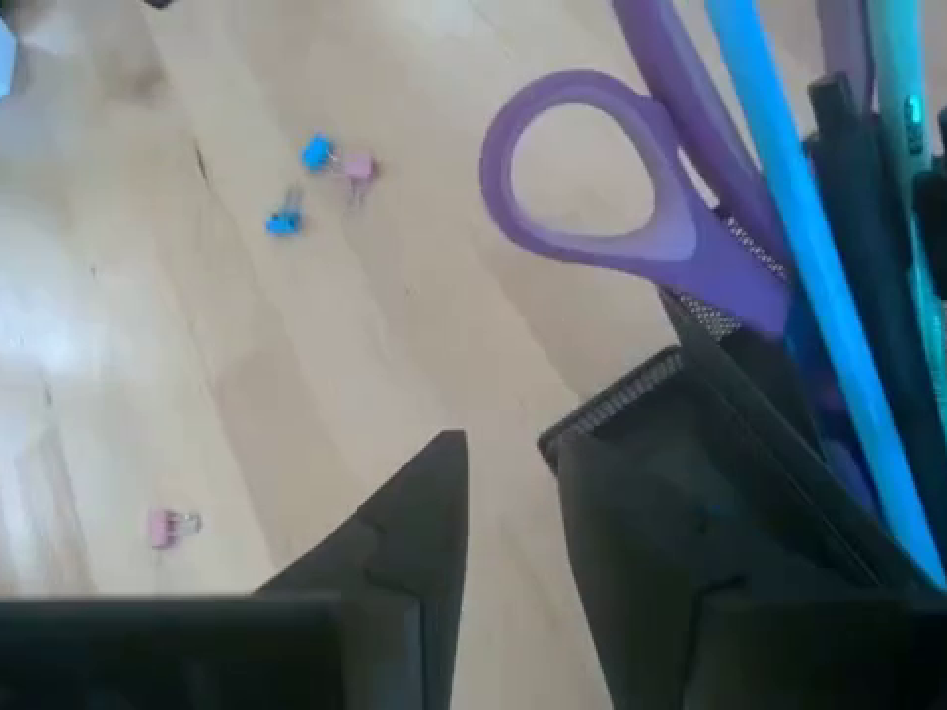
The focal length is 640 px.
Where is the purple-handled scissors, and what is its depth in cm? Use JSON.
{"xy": [685, 253], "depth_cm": 12.1}
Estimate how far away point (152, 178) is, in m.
0.36
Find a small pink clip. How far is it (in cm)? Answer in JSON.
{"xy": [172, 525], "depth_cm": 28.4}
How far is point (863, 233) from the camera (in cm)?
11.6
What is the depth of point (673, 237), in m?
0.12
